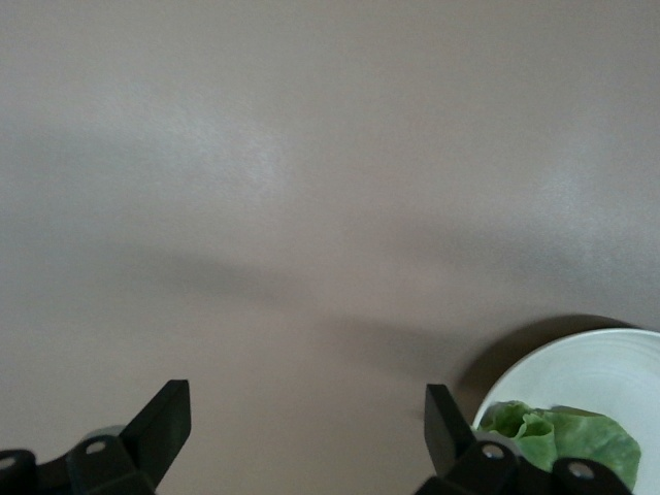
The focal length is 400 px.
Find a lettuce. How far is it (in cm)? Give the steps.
Position in the image: (547, 435)
Edge pixels: (481, 422), (639, 456)
Apparent span = sqrt((639 - 481)^2 + (456 - 422)^2) = 162 px
True span ≈ 11.7 cm
Distance from the camera = focal length * true span / apparent span = 400 * 11.7 / 162 = 28.9 cm
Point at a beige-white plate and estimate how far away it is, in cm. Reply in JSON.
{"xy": [603, 371], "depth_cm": 28.9}
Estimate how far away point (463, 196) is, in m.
0.288
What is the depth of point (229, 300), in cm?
31.0
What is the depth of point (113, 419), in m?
0.332
